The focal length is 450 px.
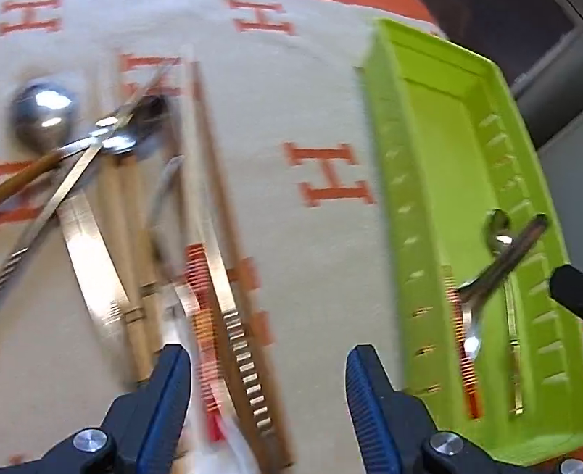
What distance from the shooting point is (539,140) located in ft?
2.257

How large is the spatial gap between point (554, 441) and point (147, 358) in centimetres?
22.9

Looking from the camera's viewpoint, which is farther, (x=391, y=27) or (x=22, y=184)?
(x=391, y=27)

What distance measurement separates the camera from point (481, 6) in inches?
26.36

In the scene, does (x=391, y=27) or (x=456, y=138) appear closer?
(x=391, y=27)

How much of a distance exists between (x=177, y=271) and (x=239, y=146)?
0.284 ft

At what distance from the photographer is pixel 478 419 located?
8.45 inches

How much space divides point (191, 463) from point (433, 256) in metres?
0.149

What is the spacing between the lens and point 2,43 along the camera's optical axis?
22.8cm

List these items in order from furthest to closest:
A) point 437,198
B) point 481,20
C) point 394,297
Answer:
point 481,20 → point 437,198 → point 394,297

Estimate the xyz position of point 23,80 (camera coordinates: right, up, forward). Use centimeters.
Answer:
(-16.0, 9.6, 22.3)

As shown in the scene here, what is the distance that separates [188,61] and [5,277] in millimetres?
175

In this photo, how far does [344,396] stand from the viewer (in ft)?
0.692

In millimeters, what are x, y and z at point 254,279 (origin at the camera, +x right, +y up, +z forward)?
(-19, -21, 221)

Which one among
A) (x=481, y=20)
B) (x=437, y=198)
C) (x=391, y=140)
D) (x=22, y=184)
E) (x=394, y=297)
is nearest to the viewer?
(x=22, y=184)

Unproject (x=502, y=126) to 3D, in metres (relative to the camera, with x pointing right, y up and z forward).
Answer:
(0.166, 0.086, 0.315)

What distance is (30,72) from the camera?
0.227m

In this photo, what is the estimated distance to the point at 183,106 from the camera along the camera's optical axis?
0.248m

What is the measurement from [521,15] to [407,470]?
2.481ft

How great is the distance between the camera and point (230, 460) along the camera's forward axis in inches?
6.49

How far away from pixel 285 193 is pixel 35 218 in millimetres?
136

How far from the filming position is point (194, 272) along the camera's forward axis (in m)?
0.198

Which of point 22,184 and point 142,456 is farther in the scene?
point 22,184
